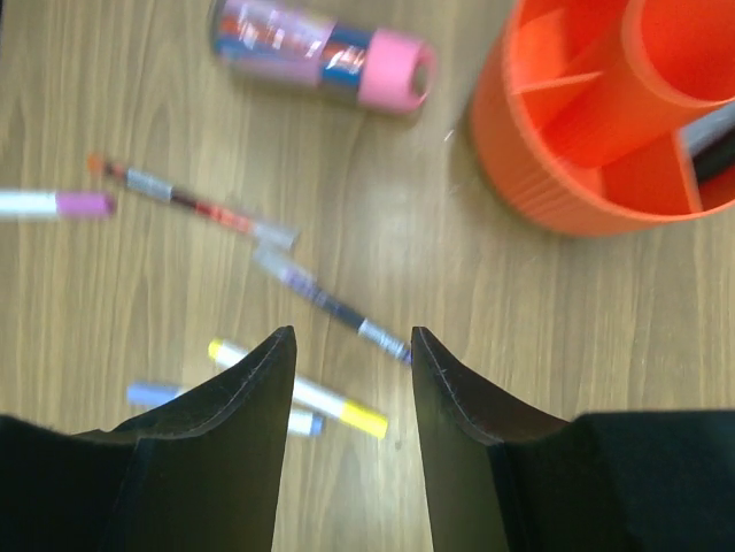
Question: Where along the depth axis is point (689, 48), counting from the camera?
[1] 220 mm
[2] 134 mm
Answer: [1]

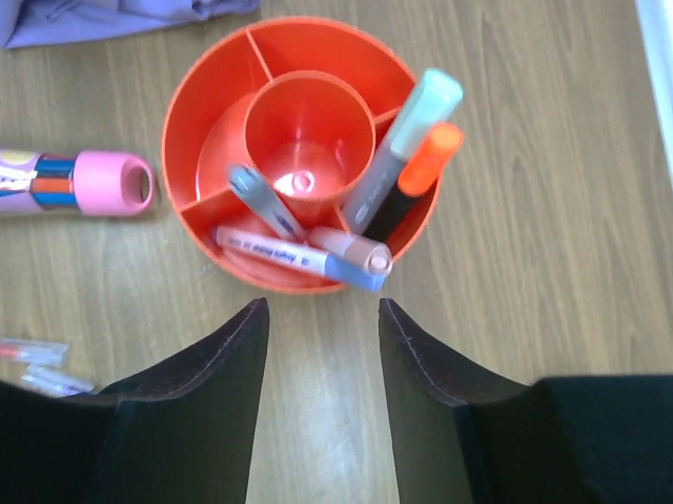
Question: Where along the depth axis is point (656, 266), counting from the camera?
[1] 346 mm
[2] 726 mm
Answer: [1]

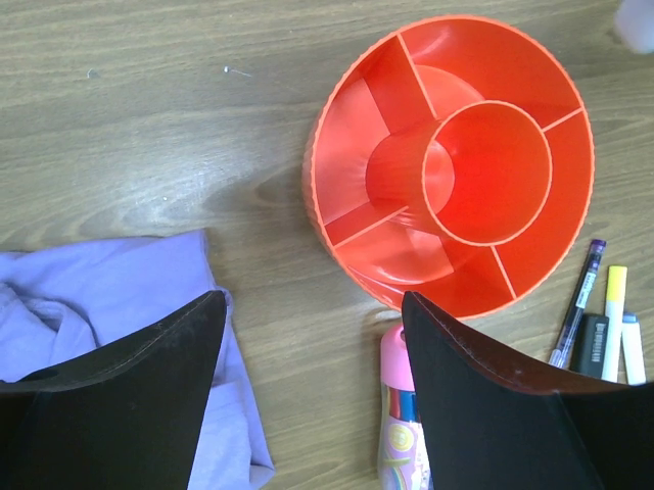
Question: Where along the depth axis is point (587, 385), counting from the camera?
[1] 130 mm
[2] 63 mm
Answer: [2]

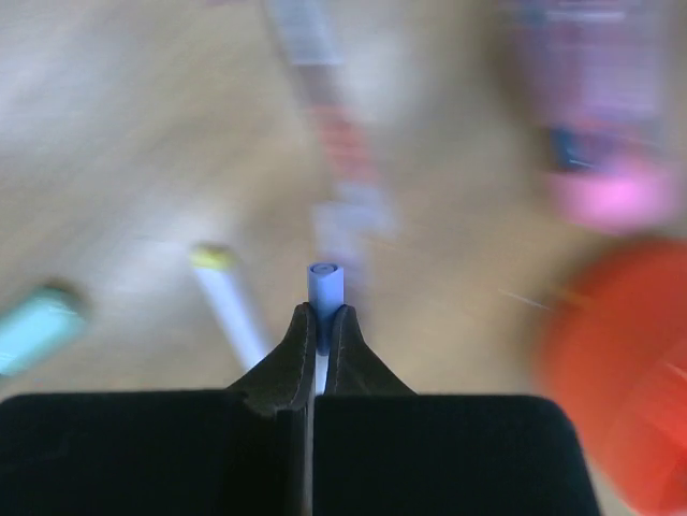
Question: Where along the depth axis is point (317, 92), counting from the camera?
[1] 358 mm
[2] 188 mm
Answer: [2]

